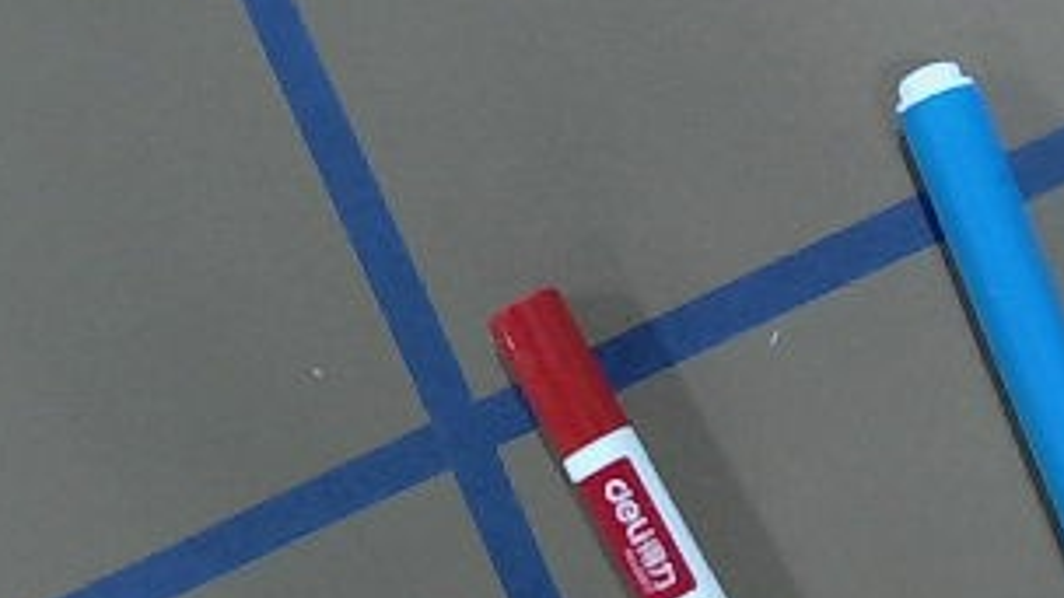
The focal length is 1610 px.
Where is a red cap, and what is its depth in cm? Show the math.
Location: (537, 337)
Edges: (521, 303), (592, 439)
Apparent span = sqrt((592 - 521)^2 + (439 - 303)^2) = 153 px
Real span ≈ 2.9 cm
Distance from the camera = focal length * real span / apparent span = 1610 * 2.9 / 153 = 30.5 cm
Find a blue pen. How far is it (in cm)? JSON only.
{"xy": [967, 173], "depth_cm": 29.4}
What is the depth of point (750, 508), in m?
0.311
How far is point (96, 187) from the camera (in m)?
0.337
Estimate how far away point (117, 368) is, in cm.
33.5
